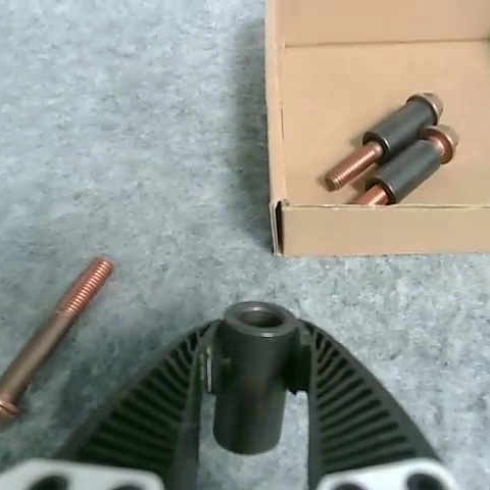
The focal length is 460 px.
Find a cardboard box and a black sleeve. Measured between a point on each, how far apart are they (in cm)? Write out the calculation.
Cardboard box: pixel (433, 227), depth ≈ 18.2 cm
Black sleeve: pixel (248, 404), depth ≈ 12.0 cm
Gap in the image plane ≈ 8.4 cm
Depth gap = 18.2 − 12.0 = 6.2 cm
Total distance = √(gap in the image plane² + depth gap²) = √(8.4² + 6.2²) = 10.4 cm
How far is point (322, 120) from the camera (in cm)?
24.5
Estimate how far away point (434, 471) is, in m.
0.073
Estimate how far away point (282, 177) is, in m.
0.173
